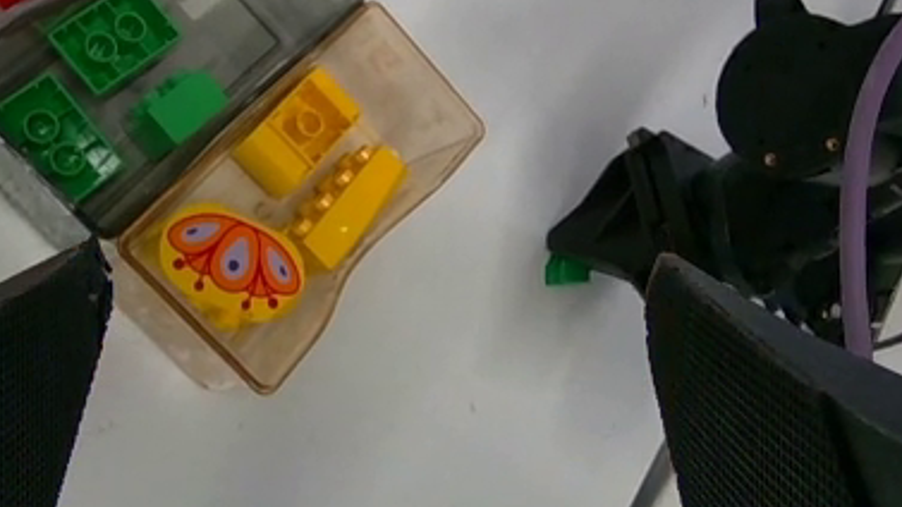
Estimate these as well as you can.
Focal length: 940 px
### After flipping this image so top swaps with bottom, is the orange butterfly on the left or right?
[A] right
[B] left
B

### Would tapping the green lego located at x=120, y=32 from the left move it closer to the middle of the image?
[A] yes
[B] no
A

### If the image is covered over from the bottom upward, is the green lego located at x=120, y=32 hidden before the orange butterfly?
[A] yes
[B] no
B

